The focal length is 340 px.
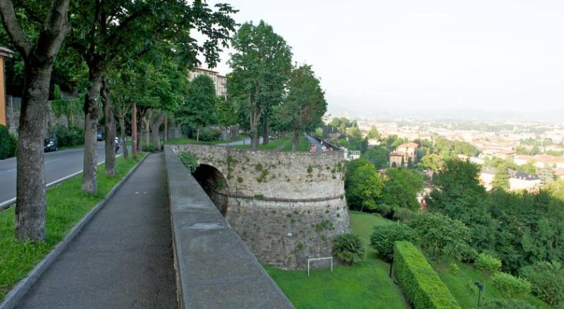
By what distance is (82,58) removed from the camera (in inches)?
438

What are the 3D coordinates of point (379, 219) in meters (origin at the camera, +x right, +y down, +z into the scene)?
(10.54, 6.96, 36.28)

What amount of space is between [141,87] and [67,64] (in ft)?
9.93

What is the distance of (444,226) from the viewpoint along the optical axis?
24094 millimetres

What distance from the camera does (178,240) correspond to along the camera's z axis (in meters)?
3.67

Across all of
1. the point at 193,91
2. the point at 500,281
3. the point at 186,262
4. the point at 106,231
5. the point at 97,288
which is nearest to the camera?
the point at 186,262

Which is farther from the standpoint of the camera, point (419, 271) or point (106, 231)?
point (419, 271)

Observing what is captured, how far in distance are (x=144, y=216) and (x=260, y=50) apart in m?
24.3

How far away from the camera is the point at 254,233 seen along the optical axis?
2241 centimetres

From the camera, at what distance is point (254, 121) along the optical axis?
30531 mm

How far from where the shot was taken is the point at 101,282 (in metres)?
4.59

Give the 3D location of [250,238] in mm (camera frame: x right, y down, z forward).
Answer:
(-2072, 5518, 22203)

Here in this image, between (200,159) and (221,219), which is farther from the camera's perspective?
(200,159)

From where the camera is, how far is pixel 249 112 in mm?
30312

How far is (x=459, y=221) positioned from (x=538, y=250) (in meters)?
10.3

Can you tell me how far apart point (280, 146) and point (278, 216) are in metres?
23.5

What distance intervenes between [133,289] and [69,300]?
2.33ft

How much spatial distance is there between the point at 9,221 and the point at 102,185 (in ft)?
17.1

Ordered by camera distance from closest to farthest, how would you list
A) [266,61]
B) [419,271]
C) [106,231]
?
[106,231]
[419,271]
[266,61]

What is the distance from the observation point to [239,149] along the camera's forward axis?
22.9 metres

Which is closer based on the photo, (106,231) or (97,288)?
(97,288)

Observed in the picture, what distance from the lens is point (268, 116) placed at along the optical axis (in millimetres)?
31953

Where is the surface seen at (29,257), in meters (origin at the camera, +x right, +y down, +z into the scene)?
(-3.75, 1.52, 4.99)
